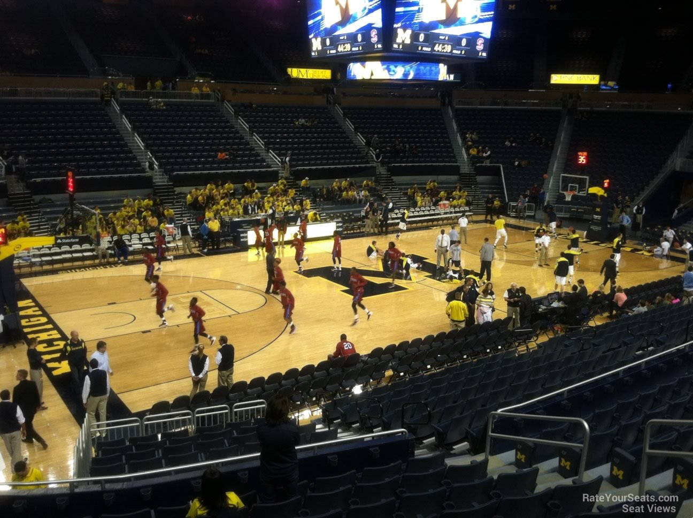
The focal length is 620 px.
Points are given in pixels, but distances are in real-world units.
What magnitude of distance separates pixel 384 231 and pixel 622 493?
24401 millimetres

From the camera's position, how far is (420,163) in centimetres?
3838

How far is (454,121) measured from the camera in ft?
141

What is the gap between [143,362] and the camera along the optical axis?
1396 cm

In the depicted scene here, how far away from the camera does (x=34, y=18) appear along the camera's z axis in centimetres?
3775

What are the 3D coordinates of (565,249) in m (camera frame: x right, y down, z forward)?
(9.11, -0.39, 25.91)

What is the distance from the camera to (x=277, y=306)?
59.3 feet

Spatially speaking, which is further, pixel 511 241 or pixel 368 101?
pixel 368 101

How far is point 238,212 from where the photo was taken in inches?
1115

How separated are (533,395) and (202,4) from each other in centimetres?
4202

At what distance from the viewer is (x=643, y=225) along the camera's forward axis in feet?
106

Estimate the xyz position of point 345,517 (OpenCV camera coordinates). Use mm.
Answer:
(-7, 2174, 5246)

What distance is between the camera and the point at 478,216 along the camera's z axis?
35.6m

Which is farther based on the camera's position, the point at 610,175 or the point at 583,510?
the point at 610,175

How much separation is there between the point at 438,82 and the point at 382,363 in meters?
24.2

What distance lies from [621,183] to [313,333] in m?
25.9

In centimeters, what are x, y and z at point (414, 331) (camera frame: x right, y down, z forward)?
(176, 188, 1617)

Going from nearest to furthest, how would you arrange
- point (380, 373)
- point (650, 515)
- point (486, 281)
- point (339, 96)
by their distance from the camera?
1. point (650, 515)
2. point (380, 373)
3. point (486, 281)
4. point (339, 96)

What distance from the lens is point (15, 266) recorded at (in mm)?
21781

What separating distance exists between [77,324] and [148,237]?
345 inches

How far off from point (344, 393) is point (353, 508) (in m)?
7.26

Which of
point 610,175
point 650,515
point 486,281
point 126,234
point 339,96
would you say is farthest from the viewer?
point 339,96

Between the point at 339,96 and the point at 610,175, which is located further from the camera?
the point at 339,96
